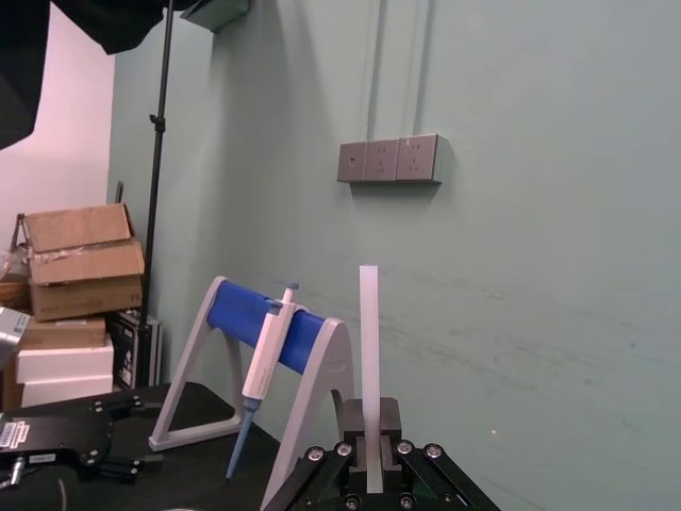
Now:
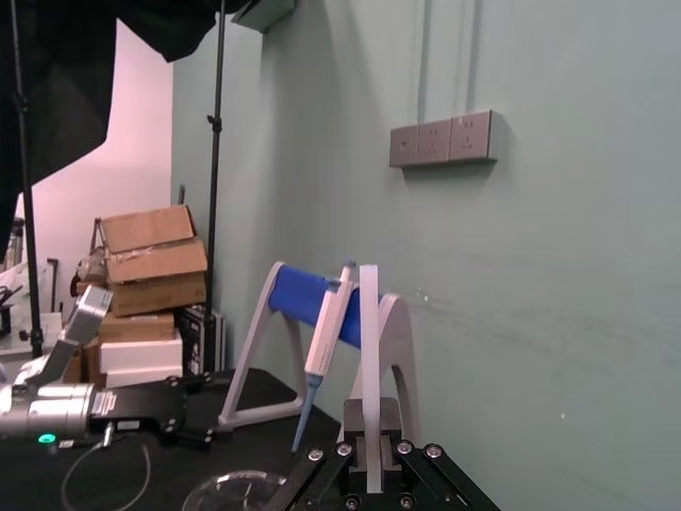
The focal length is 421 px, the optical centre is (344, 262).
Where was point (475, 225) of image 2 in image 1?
[418, 244]
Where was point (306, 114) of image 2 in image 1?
[256, 120]
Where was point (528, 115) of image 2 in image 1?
[471, 142]
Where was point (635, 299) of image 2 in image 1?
[561, 323]
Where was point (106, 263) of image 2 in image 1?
[29, 263]
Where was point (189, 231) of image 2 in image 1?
[126, 232]
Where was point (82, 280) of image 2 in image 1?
[0, 280]
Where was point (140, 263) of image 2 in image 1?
[69, 264]
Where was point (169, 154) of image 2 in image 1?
[107, 148]
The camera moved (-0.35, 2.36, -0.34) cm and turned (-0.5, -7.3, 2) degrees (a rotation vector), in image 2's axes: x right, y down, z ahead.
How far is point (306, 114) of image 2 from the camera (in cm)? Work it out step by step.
In image 1: (256, 120)
Lens distortion: small
Corrected for the turn = (256, 120) rotated by (0.5, 7.3, -2) degrees = (306, 121)
Disparity in y = 121 - 114 = 7 px, too small to triangulate
Estimated depth: about 129.6 cm
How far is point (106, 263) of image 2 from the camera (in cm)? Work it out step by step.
In image 1: (29, 263)
Lens distortion: small
Corrected for the turn = (29, 263) rotated by (0.5, 7.3, -2) degrees = (106, 269)
Disparity in y = 269 - 263 = 6 px, too small to triangulate
Estimated depth: about 171.1 cm
